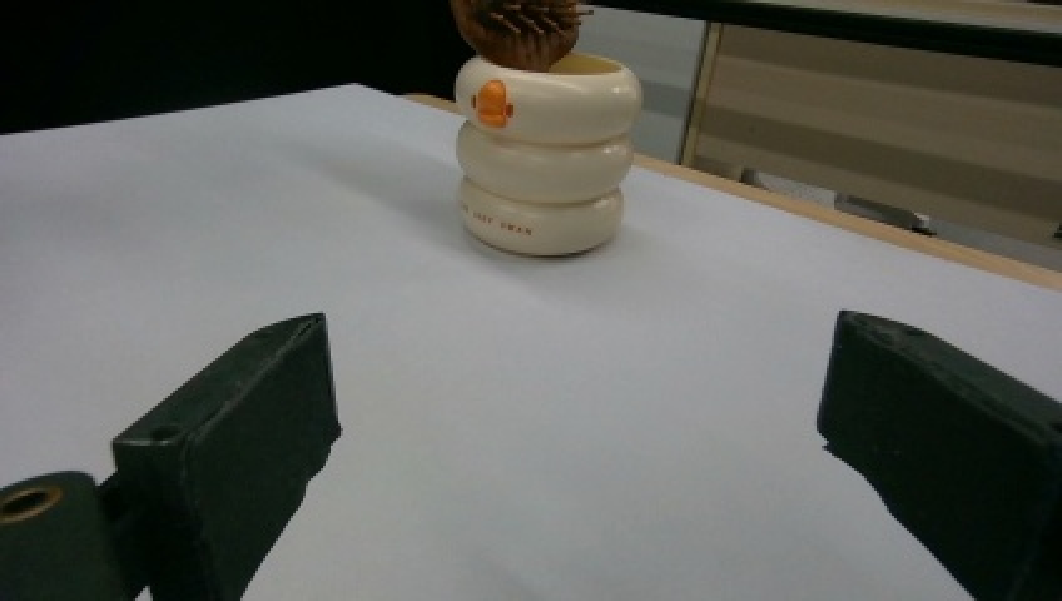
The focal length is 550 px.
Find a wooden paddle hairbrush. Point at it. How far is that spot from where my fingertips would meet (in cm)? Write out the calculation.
Where the fingertips would meet: at (572, 342), depth ≈ 11.2 cm
Wooden paddle hairbrush: at (522, 31), depth ≈ 29.1 cm
Ahead = object depth - fingertip depth = 29.1 - 11.2 = 17.9 cm
Right of the fingertips ≈ -1.2 cm
Down from the fingertips ≈ -15.4 cm
Total distance = √(ahead² + right² + down²) = √(17.9² + (-1.2)² + (-15.4)²) = 23.6 cm
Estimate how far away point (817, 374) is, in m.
0.243
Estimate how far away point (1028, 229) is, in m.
1.119
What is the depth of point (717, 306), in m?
0.286
